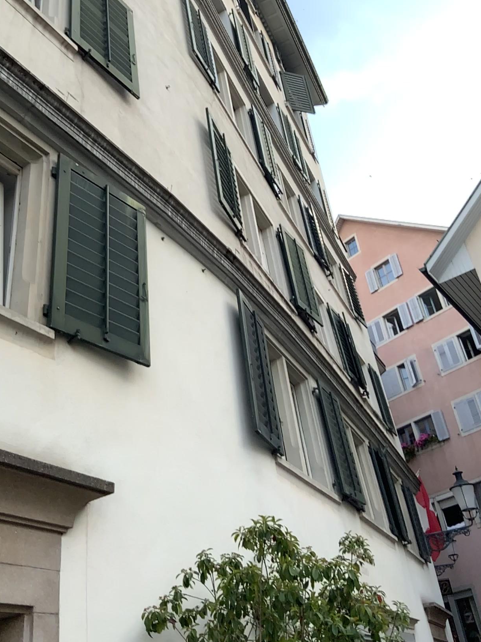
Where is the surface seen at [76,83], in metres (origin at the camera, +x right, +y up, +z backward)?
(-1.25, 1.81, -4.80)

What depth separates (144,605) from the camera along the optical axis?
3364 mm

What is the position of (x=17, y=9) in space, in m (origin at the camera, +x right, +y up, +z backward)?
(-1.61, 2.24, -4.51)

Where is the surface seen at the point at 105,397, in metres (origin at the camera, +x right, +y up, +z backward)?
(-0.79, -0.45, -3.73)

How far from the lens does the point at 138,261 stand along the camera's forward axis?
446 cm

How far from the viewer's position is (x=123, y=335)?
155 inches

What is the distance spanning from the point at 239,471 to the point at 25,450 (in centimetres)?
221

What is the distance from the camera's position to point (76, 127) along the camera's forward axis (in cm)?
437

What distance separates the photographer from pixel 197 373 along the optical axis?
4.79 metres

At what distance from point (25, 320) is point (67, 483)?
3.02 ft

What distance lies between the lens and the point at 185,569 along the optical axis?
376 cm

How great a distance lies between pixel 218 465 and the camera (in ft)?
15.3

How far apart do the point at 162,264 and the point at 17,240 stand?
4.23 ft

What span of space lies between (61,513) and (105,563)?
415 millimetres

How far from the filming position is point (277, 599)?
309cm

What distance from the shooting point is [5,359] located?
3176mm
